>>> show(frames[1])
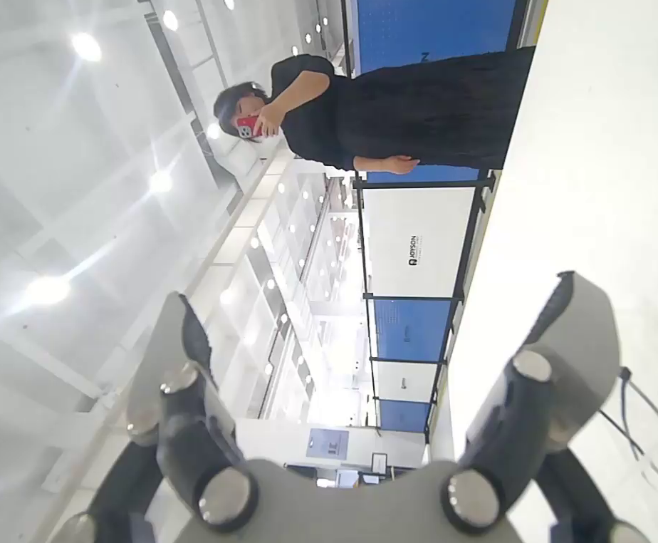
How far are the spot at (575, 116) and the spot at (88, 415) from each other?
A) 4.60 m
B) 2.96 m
A
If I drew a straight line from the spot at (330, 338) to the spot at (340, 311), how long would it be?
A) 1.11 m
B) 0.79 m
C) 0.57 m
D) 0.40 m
C
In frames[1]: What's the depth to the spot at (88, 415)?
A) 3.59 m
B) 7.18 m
A
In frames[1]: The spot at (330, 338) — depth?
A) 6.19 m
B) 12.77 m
A
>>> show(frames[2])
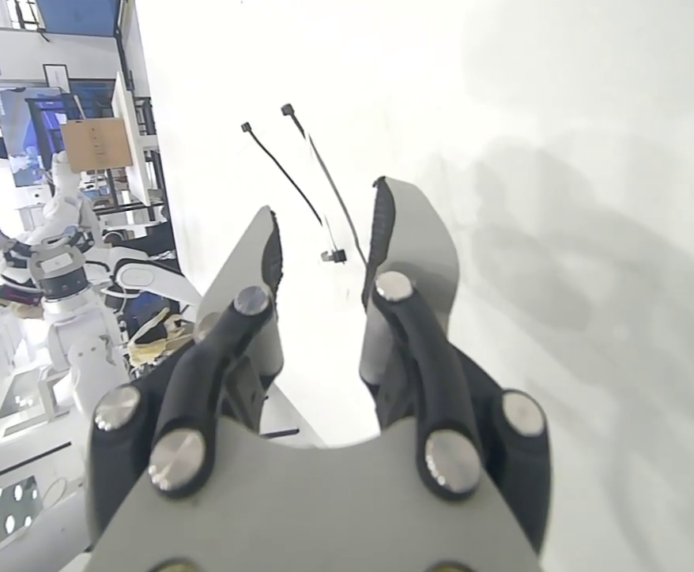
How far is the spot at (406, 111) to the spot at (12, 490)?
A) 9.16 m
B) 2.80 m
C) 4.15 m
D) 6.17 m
D
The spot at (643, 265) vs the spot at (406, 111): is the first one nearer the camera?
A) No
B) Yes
B
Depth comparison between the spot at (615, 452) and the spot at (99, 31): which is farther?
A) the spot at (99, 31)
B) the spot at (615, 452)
A
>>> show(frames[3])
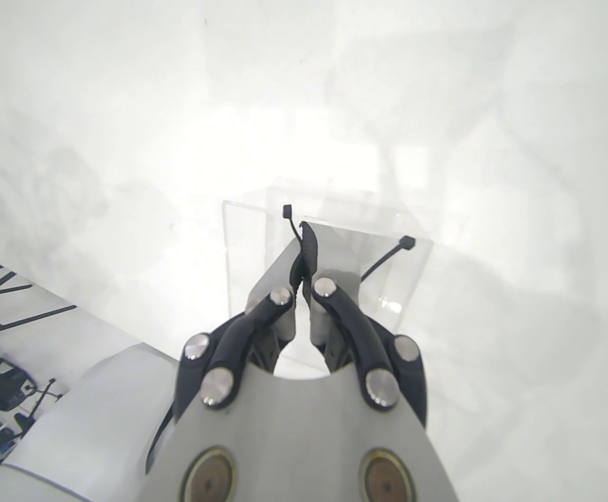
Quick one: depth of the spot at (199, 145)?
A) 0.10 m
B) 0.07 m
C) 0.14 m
C
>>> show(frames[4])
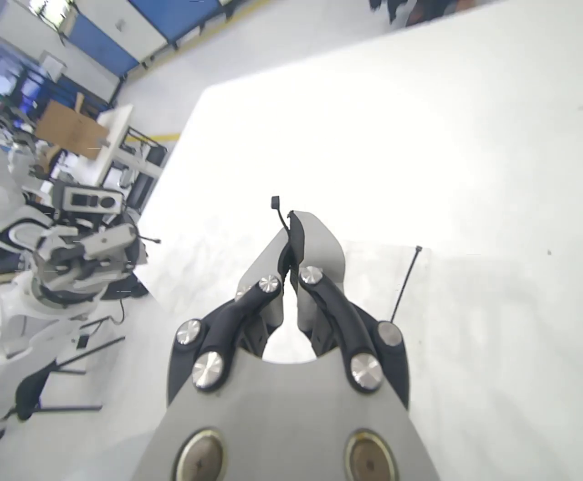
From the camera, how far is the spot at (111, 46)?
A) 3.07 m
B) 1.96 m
A
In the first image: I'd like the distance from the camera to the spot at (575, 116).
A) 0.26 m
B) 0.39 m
A
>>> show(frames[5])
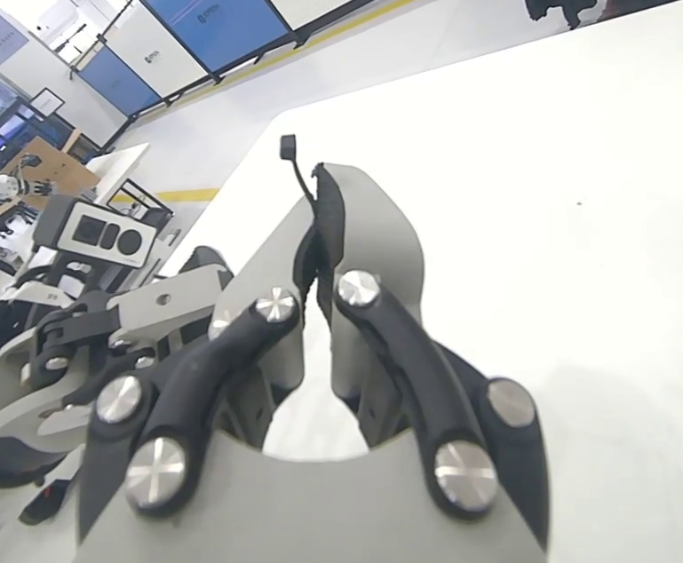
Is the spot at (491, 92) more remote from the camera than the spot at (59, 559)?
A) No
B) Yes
A
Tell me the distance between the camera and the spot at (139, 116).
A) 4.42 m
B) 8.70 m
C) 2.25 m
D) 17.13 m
A
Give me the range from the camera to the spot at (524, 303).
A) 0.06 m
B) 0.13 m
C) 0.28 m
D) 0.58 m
C
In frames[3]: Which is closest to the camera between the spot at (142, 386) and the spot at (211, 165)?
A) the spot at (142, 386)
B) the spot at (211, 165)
B
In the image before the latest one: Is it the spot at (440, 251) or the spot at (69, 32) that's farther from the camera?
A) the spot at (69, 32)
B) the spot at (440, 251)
A
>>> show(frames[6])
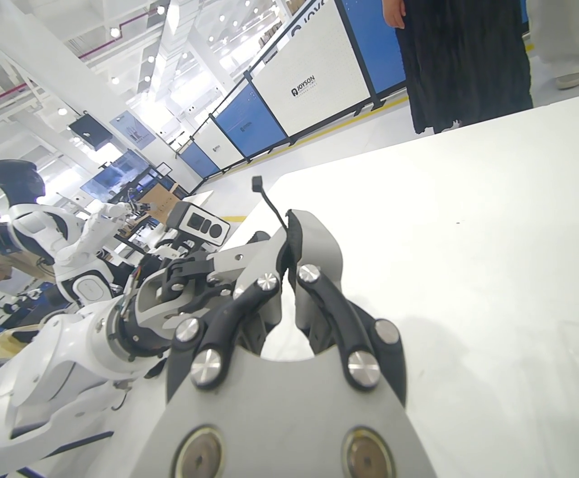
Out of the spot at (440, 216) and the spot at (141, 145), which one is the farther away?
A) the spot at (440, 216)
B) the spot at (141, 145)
B
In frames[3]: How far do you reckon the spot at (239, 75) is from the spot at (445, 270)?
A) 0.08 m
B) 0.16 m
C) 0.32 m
B
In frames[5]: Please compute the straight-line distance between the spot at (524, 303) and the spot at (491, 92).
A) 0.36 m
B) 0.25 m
B
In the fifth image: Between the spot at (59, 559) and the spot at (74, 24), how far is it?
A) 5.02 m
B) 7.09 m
A
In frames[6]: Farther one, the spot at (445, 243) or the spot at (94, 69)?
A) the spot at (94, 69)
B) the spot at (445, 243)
A
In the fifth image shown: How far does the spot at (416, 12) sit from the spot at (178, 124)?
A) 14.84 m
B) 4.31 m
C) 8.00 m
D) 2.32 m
D
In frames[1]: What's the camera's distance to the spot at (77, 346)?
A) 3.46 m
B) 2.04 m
A
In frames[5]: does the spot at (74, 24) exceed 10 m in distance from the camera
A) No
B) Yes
A
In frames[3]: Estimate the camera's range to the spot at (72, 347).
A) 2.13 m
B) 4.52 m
A
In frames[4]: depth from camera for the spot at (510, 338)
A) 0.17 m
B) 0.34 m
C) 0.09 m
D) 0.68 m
A
